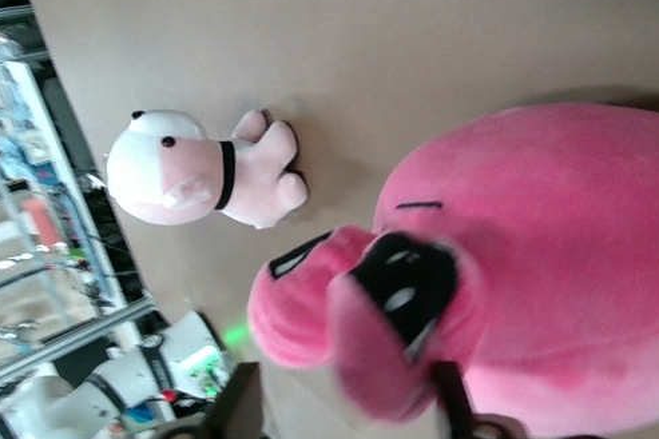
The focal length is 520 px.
the toy at (590, 263) relative to gripper ... Right: 8 centimetres, up: 4 centimetres and forward: 1 centimetre
